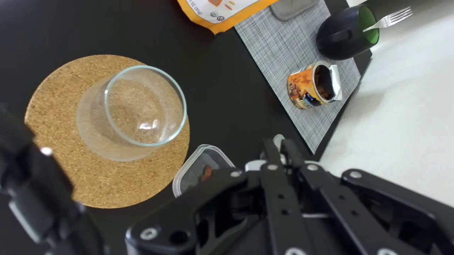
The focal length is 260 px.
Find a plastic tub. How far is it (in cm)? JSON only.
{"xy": [212, 157], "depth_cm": 37.3}
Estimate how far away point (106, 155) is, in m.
0.263
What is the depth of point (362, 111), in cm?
61.7
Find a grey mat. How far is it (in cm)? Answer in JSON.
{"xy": [276, 46], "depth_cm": 51.8}
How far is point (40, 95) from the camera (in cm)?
26.9
